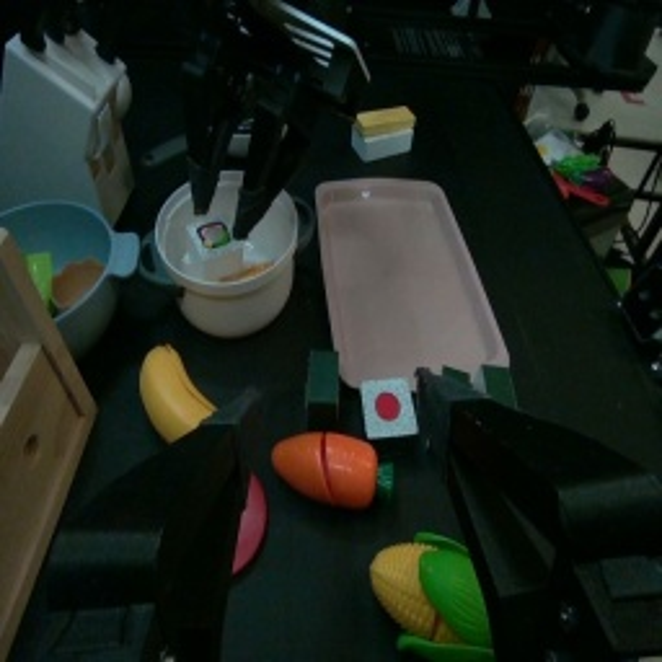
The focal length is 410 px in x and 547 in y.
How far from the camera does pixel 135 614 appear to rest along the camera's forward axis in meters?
0.069

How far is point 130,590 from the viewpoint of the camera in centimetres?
6.9

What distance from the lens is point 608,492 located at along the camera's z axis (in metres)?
0.073

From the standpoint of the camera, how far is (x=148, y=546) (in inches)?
2.76

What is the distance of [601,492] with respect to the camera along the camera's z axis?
0.073 metres

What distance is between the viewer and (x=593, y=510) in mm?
72
